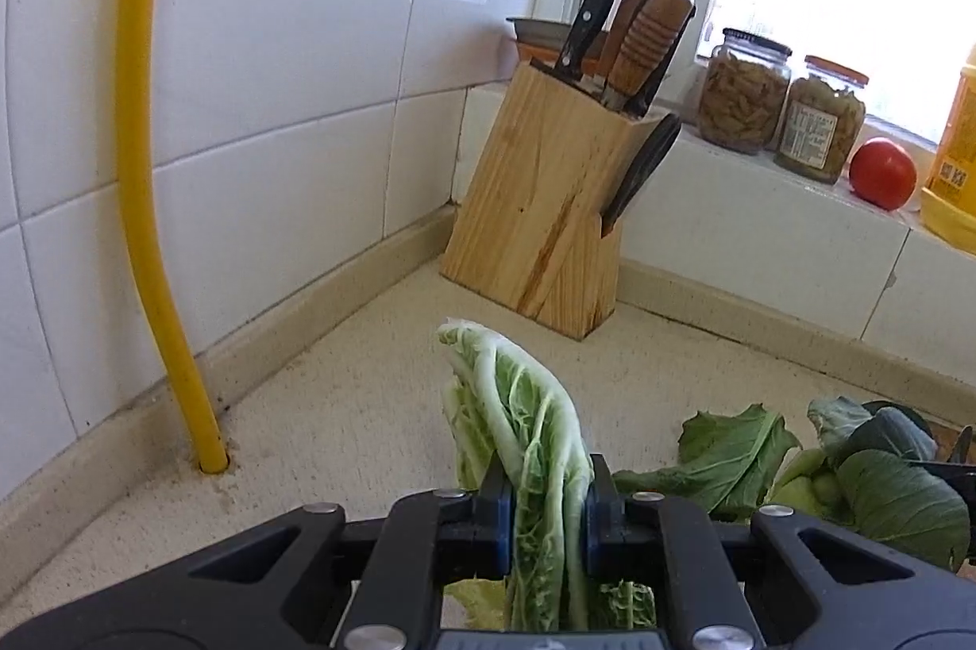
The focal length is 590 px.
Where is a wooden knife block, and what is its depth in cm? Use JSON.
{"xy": [526, 244], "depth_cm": 50.3}
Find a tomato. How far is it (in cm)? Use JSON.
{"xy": [884, 172], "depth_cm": 48.6}
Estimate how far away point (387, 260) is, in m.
0.512
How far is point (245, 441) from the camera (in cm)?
33.7
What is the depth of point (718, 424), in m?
0.401
